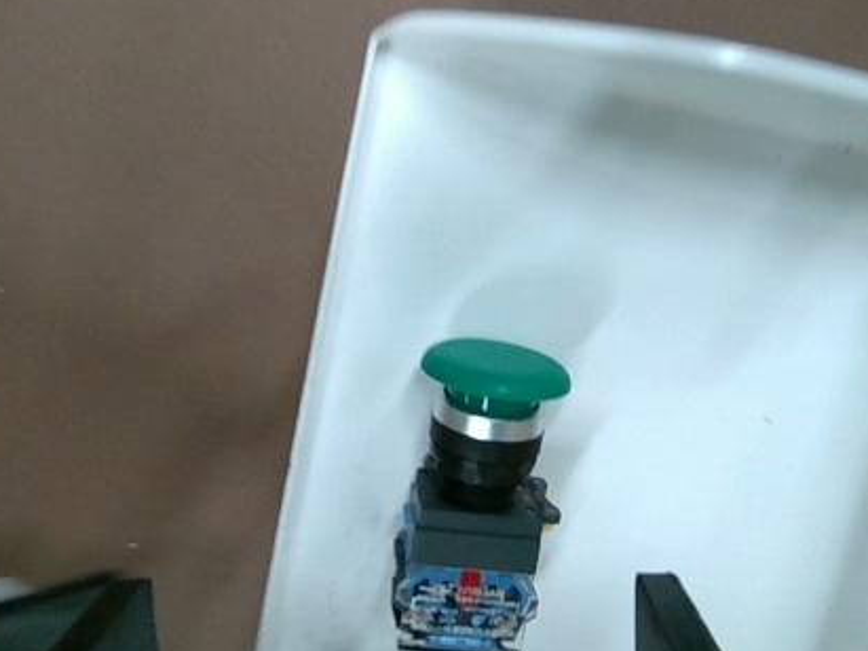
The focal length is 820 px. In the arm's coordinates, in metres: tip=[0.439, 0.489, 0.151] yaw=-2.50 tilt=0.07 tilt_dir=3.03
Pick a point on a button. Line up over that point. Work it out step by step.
Button: pixel (482, 489)
Spot straight below the gripper: (396, 453)
Gap right in the picture ≈ 0.023 m
Gap up in the picture ≈ 0.000 m
Picture right, in the arm's axes = (cos(yaw), sin(yaw)) = (cos(-2.50), sin(-2.50)) = (-0.801, -0.598)
Picture up, in the arm's axes = (-sin(yaw), cos(yaw)) = (0.598, -0.801)
Move = gap right · picture right + gap up · picture up = 0.023 · (-0.801, -0.598) + 0.000 · (0.598, -0.801) = (-0.018, -0.014) m
New position = tip + move = (0.439, 0.489) + (-0.018, -0.014) = (0.421, 0.475) m
Distance to move = √((-0.018)² + (-0.014)²) = 0.023 m
Already lined up (within 0.02 m)? 0.023 ≥ 0.02, so no
